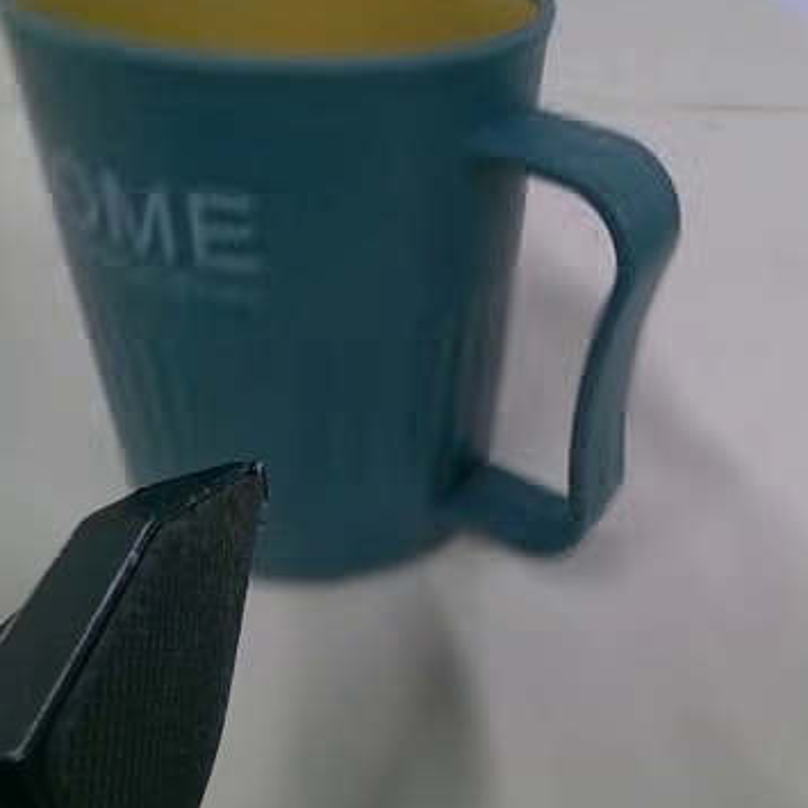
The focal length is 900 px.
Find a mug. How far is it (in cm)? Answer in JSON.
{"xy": [294, 221], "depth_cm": 11.2}
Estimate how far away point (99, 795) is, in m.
0.06
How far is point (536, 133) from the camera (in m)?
0.12
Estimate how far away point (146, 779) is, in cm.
6.9
